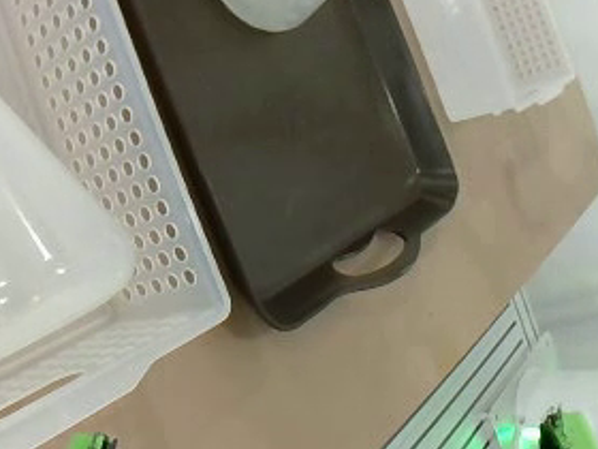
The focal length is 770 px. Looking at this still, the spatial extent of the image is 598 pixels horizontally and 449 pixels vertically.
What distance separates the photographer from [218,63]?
0.501m

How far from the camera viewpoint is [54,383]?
0.328 metres

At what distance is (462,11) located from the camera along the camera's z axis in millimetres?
681

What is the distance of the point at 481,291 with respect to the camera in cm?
70.5

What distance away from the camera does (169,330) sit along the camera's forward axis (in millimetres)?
350

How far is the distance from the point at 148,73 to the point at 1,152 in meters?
0.163

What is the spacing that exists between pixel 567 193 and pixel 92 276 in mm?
747

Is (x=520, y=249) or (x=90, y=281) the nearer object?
(x=90, y=281)

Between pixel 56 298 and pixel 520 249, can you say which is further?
pixel 520 249

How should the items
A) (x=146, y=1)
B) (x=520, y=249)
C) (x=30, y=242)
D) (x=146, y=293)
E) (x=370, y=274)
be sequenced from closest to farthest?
(x=30, y=242)
(x=146, y=293)
(x=146, y=1)
(x=370, y=274)
(x=520, y=249)

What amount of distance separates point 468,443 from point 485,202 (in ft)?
1.084

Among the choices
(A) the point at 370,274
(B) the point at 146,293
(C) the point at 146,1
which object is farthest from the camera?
(A) the point at 370,274

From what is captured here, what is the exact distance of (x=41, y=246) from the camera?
0.293 meters

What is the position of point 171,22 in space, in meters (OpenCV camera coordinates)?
(-0.081, -0.128, 0.476)

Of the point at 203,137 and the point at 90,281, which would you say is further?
the point at 203,137

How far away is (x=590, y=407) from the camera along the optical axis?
927mm

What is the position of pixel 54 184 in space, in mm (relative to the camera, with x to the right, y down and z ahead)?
(-102, -16, 311)

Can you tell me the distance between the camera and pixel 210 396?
442mm

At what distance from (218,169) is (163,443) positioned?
6.75 inches

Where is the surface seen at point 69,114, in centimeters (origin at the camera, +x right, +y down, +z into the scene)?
(-11.7, -5.6, 38.2)

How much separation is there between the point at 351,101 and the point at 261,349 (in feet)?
0.740

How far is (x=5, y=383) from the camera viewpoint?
33.7 cm

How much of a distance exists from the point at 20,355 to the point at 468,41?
0.502 metres
